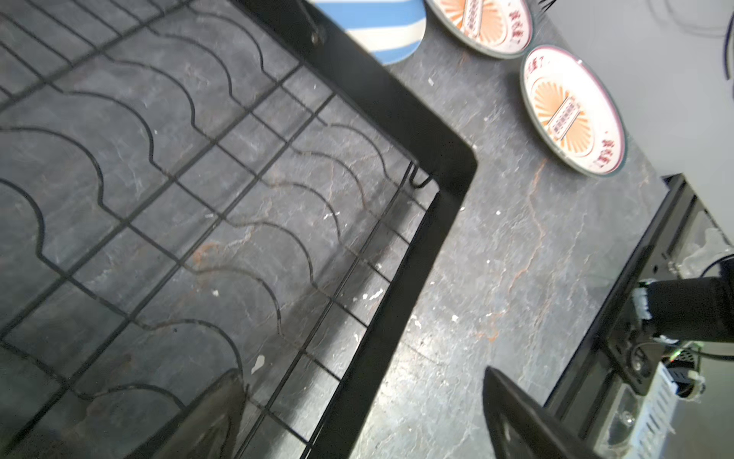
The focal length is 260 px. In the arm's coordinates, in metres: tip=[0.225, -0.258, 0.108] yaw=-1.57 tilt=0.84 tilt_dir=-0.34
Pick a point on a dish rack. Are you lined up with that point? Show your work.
Dish rack: at (235, 185)
Going straight down, the gripper lands at: (317, 347)
Gap right in the image ≈ -0.069 m
Gap up in the image ≈ 0.109 m
Image right, in the arm's axes = (cos(yaw), sin(yaw)) = (cos(-1.57), sin(-1.57)) = (0.001, -1.000)
Image up, in the arm's axes = (-sin(yaw), cos(yaw)) = (1.000, 0.001)
Move = gap right · image right + gap up · image up = -0.069 · (0.001, -1.000) + 0.109 · (1.000, 0.001) = (0.109, 0.069) m
New position = tip + move = (0.225, -0.258) + (0.109, 0.069) = (0.334, -0.189) m
Distance to move = √(0.109² + 0.069²) = 0.129 m
Lined up (within 0.02 m)? 0.129 ≥ 0.02, so no
